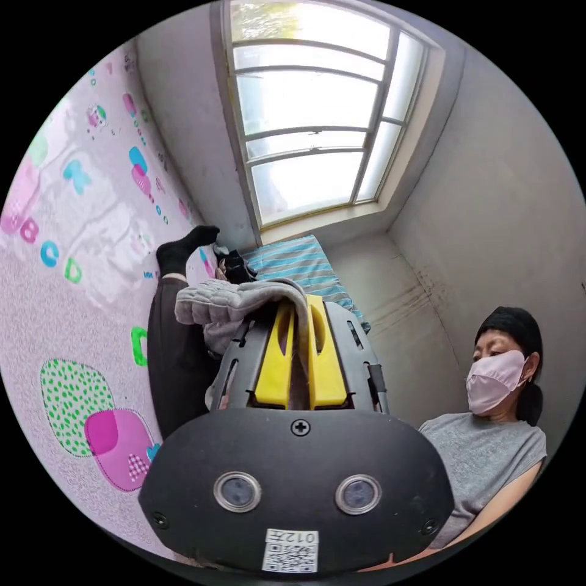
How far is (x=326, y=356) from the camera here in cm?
7.8

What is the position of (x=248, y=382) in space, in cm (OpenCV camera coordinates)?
(-2.0, 3.6, 6.5)

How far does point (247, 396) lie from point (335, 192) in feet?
6.603

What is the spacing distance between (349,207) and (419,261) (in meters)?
1.239

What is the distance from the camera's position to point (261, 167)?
1100 millimetres

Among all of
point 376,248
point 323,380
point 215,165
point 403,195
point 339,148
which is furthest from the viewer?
point 376,248

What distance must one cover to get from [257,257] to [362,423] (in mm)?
1646

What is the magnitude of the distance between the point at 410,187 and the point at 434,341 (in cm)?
202.9

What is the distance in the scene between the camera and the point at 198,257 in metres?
0.777

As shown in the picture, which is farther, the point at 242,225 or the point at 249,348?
the point at 242,225

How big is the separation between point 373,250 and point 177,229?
2.364m

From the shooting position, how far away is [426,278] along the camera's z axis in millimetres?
1952

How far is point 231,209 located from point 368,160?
142.9 centimetres

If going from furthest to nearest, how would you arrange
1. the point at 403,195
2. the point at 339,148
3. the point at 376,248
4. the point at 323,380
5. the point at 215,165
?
the point at 376,248 > the point at 403,195 > the point at 339,148 > the point at 215,165 > the point at 323,380

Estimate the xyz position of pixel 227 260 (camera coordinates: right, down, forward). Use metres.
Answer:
(-0.477, -0.259, 1.132)

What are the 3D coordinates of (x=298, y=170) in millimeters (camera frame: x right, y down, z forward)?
(26, -1106, 1244)

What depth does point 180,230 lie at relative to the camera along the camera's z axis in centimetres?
62.7

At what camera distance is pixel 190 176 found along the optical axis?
752mm

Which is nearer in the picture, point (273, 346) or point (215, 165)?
point (273, 346)

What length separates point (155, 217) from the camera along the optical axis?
42.2 cm

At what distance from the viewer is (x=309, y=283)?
57.48 inches

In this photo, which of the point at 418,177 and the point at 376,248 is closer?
the point at 418,177

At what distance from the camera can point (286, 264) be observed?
1533 millimetres
